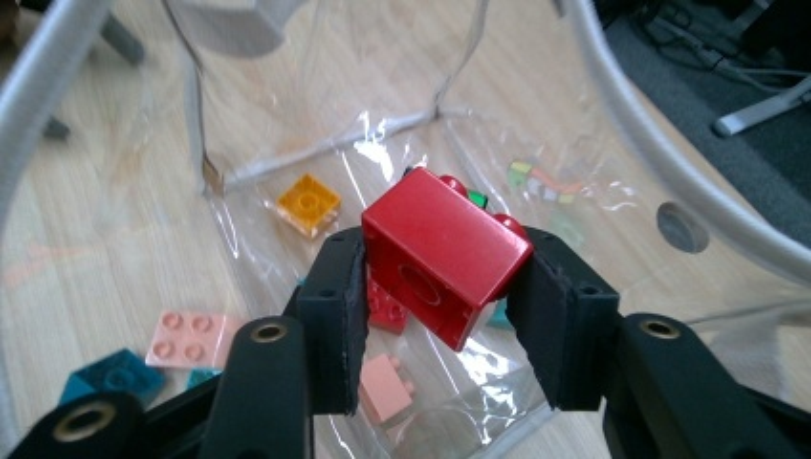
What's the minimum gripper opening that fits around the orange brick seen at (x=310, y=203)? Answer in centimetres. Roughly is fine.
roughly 3 cm
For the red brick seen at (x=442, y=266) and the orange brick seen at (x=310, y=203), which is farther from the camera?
The orange brick is deeper.
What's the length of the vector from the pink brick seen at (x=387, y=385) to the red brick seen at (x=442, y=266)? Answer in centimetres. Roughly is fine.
It's about 16 cm.
